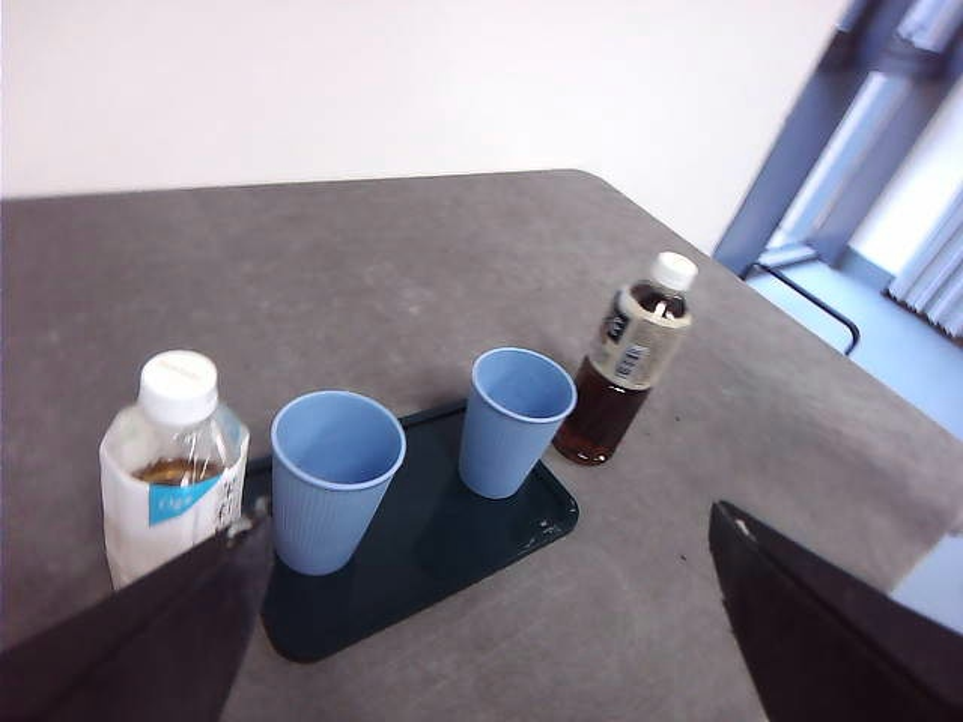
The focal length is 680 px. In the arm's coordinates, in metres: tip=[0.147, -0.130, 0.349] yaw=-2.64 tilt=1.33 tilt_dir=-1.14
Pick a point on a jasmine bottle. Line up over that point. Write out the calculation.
Jasmine bottle: pixel (170, 482)
Going straight down, the gripper lands: below the image
Offset right in the image ≈ -0.109 m
Offset up in the image ≈ 0.138 m
Image right, in the arm's axes = (cos(yaw), sin(yaw)) = (cos(-2.64), sin(-2.64)) = (-0.877, -0.481)
Image up, in the arm's axes = (-sin(yaw), cos(yaw)) = (0.481, -0.877)
Move = offset right * image right + offset up * image up = -0.109 * (-0.877, -0.481) + 0.138 * (0.481, -0.877) = (0.162, -0.069) m
New position = tip + move = (0.147, -0.130) + (0.162, -0.069) = (0.309, -0.199) m
Distance to move = sqrt(0.162^2 + (-0.069)^2) = 0.176 m
Already lined up (within 0.02 m)? 0.176 >= 0.02, so no
